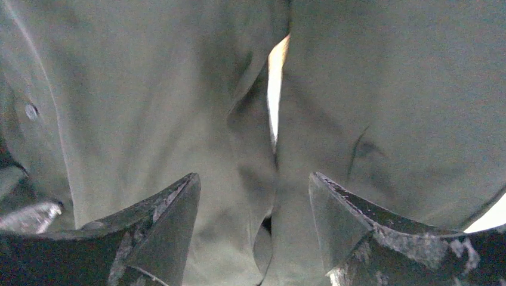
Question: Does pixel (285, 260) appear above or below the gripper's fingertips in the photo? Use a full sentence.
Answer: Pixel (285, 260) appears below the gripper's fingertips in the photo.

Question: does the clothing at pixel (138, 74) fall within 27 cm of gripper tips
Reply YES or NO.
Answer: YES

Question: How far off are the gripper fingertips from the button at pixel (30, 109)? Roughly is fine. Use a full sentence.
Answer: The button at pixel (30, 109) sits 24 cm from the gripper's fingertips.

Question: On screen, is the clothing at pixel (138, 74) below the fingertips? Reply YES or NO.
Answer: NO.

